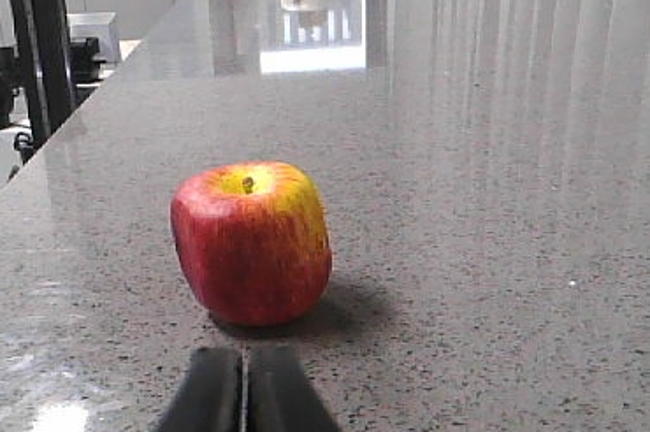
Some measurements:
Give your best guess for how wide the apple is.
Answer:
6.5 cm.
Let me know the depth of the apple.
Answer:
35.7 cm.
